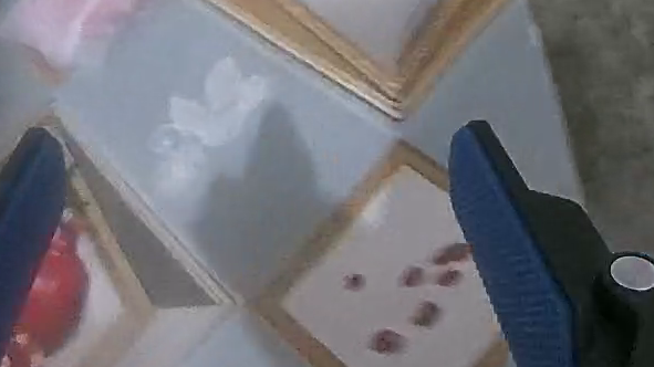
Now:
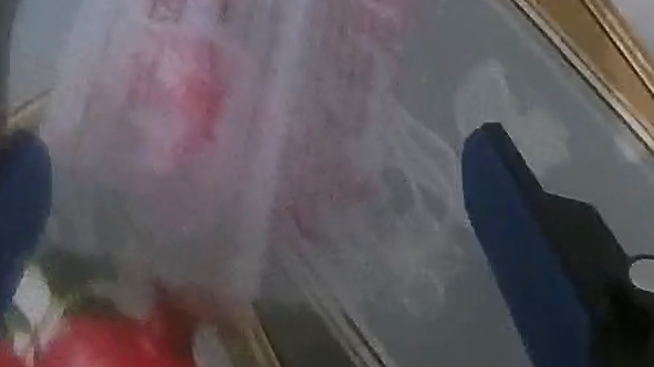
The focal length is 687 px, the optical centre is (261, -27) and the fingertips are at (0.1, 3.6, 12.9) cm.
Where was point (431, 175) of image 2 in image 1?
[193, 124]
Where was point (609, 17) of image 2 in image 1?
[298, 9]
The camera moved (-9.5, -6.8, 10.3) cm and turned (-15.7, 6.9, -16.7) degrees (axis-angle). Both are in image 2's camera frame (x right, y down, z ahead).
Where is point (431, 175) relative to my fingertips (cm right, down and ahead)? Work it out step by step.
In image 1: (193, 124)
Lens distortion: large, but it mostly cancels out here
Without the rotation = (193, 124) rotated by (15.7, -6.9, 16.7) degrees = (97, -101)
Shift in x = 97 − 431 = -334 px
Pixels from centre = 97 − 261 = -164 px
Depth = (focal length × move right − pixels from centre × move ahead) ÷ shift = (687 × (-9.5) − (-164) × 10.3) ÷ (-334) = (-6526.5 − (-1689.2)) ÷ (-334) = -4837.3 ÷ (-334) = 14.5 cm
Right of the camera ≈ 3.8 cm
Down from the camera ≈ 4.5 cm
Offset = (right, down, depth) − fingertips = (3.8, 4.5, 14.5) − (0.1, 3.6, 12.9) = (3.7, 0.9, 1.6) cm
Between the fingers? maybe
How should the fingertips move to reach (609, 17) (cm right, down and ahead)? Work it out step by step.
In image 1: (298, 9)
Lens distortion: too large to triangulate
Estimated depth ≈ 15.1 cm
Right of the camera ≈ 8.4 cm
Down from the camera ≈ 1.1 cm
Offset = (right, down, depth) − fingertips = (8.4, 1.1, 15.1) − (0.1, 3.6, 12.9) = (8.3, -2.5, 2.2) cm
Between the fingers? no
